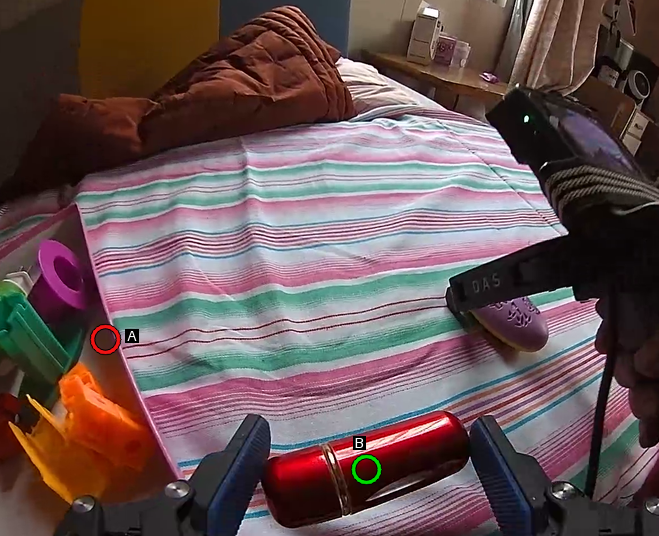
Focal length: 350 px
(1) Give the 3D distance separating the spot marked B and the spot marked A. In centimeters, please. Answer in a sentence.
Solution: The distance of the spot marked B from the spot marked A is about 17.7 centimetres.
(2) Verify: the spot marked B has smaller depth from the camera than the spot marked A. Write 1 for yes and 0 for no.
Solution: 1
